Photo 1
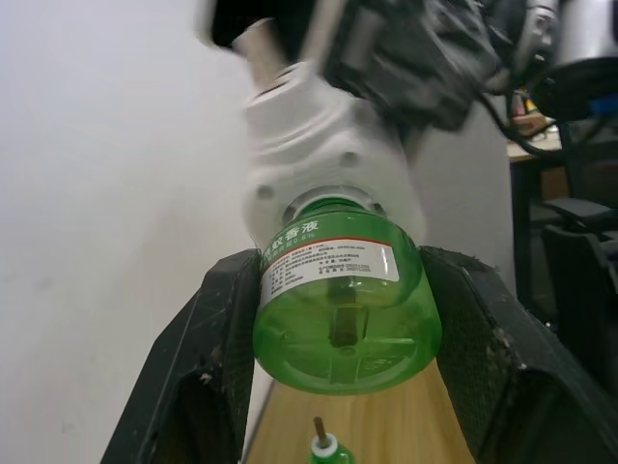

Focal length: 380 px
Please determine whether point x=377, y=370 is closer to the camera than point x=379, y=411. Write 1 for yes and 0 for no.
1
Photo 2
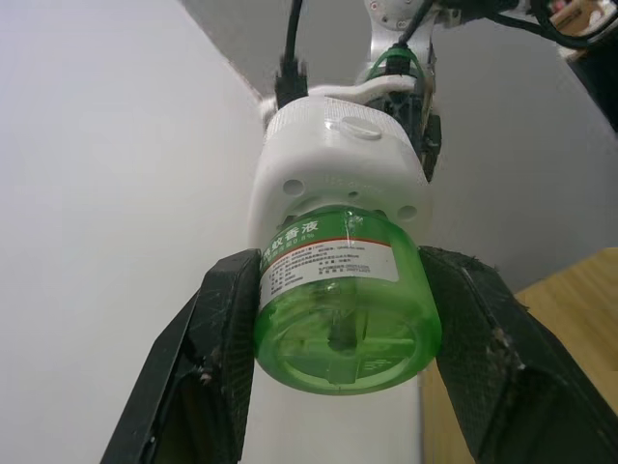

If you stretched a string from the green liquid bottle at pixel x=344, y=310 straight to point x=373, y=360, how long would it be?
2 centimeters
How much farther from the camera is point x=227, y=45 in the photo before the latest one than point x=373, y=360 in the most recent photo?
5 centimeters
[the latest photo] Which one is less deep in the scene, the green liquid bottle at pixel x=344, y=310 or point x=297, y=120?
the green liquid bottle at pixel x=344, y=310
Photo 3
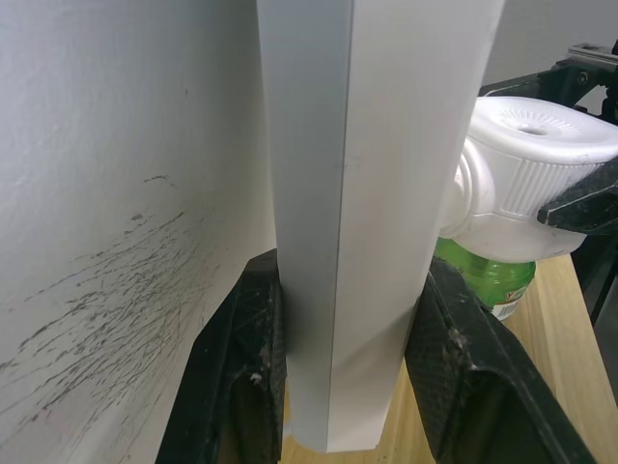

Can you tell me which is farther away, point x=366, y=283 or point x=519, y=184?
point x=519, y=184
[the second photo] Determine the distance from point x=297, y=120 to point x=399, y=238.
5 centimeters
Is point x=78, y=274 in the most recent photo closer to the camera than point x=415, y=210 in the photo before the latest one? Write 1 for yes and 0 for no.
1
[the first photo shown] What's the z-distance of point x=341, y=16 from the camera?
11 centimeters
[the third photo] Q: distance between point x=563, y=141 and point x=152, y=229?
11 centimeters
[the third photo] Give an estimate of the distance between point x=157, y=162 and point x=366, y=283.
5 centimeters
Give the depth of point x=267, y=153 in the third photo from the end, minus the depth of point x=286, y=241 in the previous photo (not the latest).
2 centimeters
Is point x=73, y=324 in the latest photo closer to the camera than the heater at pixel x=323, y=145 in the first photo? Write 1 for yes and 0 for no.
1
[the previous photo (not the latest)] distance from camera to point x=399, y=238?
8 centimeters
